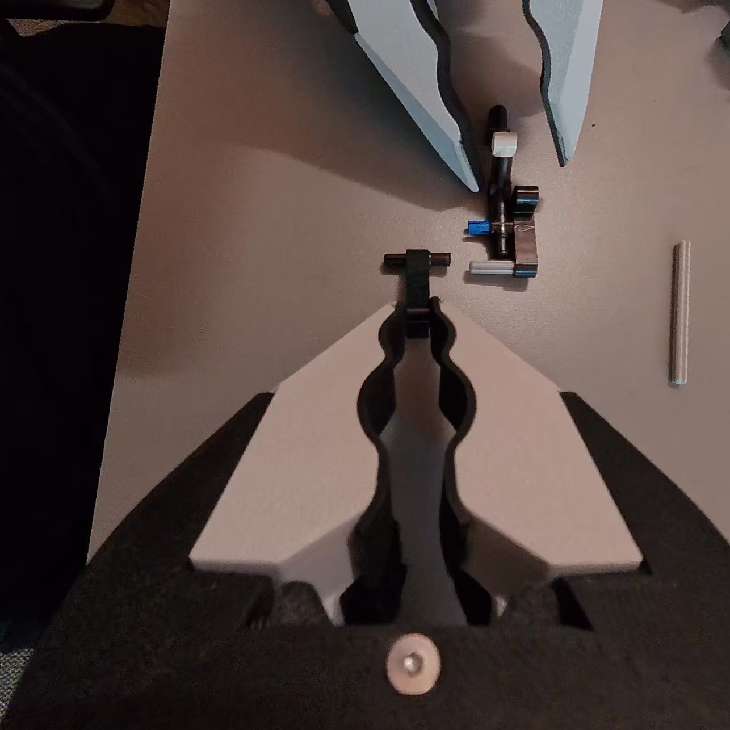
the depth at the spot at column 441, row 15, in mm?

187 mm

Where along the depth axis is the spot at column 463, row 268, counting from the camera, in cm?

16.5 cm

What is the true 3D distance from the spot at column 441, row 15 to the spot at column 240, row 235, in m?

0.129 m

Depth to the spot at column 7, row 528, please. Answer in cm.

20.1 cm

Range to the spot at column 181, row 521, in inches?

2.9 in

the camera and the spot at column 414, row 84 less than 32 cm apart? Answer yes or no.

yes

